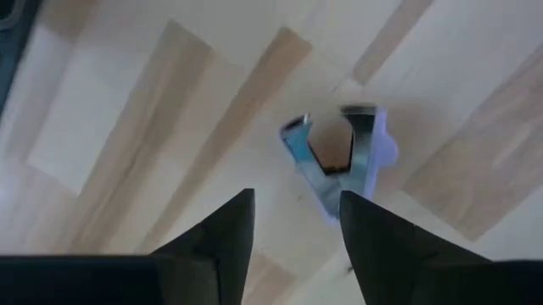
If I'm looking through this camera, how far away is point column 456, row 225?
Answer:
5.2 inches
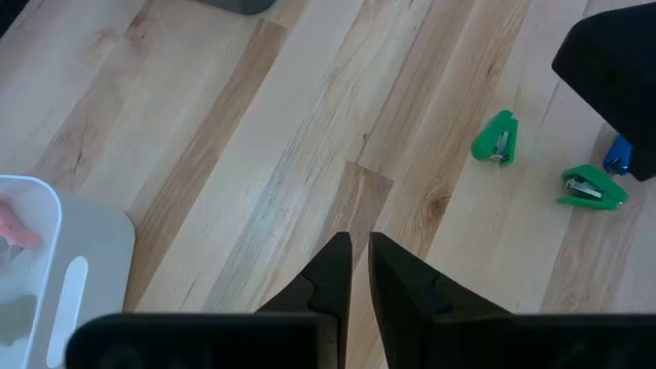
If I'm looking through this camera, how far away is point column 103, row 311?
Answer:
8.4 inches
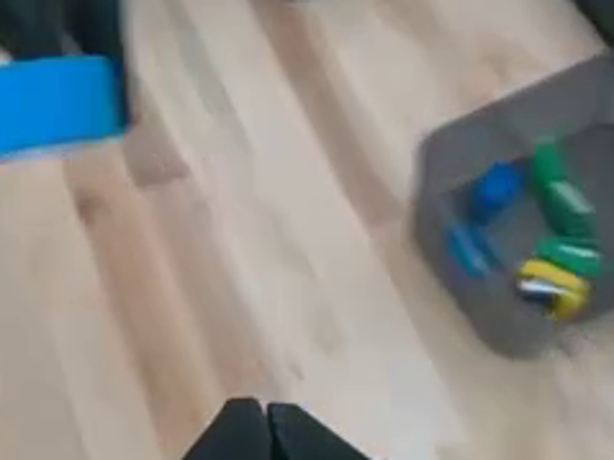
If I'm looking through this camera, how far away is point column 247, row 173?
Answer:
23.1 inches
